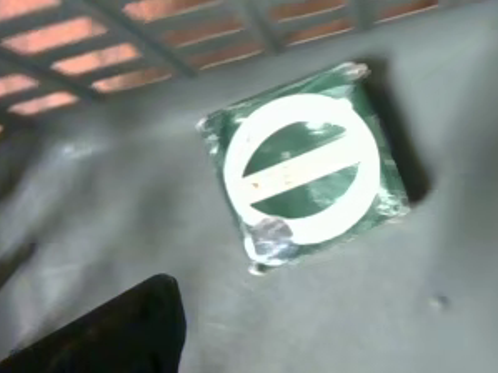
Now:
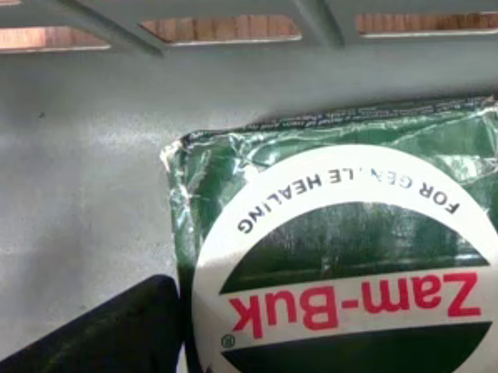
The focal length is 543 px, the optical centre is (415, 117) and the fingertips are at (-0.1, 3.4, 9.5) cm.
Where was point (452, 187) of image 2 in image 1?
[333, 102]
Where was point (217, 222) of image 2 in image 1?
[230, 147]
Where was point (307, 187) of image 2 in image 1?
[269, 120]
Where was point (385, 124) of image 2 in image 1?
[298, 83]
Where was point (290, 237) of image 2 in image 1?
[267, 146]
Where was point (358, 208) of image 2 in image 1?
[294, 125]
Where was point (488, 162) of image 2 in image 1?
[346, 87]
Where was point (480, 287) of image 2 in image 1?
[356, 143]
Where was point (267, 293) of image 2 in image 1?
[263, 173]
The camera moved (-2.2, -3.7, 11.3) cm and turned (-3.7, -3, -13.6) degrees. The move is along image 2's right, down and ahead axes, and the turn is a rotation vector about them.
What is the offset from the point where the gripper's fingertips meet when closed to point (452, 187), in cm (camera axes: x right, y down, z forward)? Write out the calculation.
Same point in image 1: (333, 102)
Lens distortion: small
Without the rotation = (333, 102) rotated by (3.7, 3, 13.6) degrees = (371, 52)
Disparity in y = 52 - 187 = -135 px
Pixels from centre = 52 - 117 = -65 px
Depth = (focal length · move down - pixels from centre · move ahead) / disparity = (543 · (-3.7) - (-65) · 11.3) / (-135) = (-2009.1 - (-734.5)) / (-135) = -1274.6 / (-135) = 9.4 cm
Right of the camera = (x - centre x) · depth / focal length = (452 - 415) · 9.4 / 543 = 0.6 cm
Down from the camera = (y - centre y) · depth / focal length = (187 - 117) · 9.4 / 543 = 1.2 cm
From the fingertips = (right, down, depth) - fingertips = (0.6, 1.2, 9.4) - (-0.1, 3.4, 9.5) = (0.7, -2.2, -0.1) cm
Between the fingers? no
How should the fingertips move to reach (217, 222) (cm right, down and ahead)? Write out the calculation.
Same point in image 1: (230, 147)
Lens distortion: small
Without the rotation = (230, 147) rotated by (3.7, 3, 13.6) degrees = (263, 72)
Disparity in y = 72 - 222 = -150 px
Pixels from centre = 72 - 117 = -45 px
Depth = (focal length · move down - pixels from centre · move ahead) / disparity = (543 · (-3.7) - (-45) · 11.3) / (-150) = (-2009.1 - (-508.5)) / (-150) = -1500.6 / (-150) = 10.0 cm
Right of the camera = (x - centre x) · depth / focal length = (217 - 415) · 10.0 / 543 = -3.6 cm
Down from the camera = (y - centre y) · depth / focal length = (222 - 117) · 10.0 / 543 = 1.9 cm
From the fingertips = (right, down, depth) - fingertips = (-3.6, 1.9, 10.0) - (-0.1, 3.4, 9.5) = (-3.5, -1.5, 0.5) cm
Between the fingers? maybe
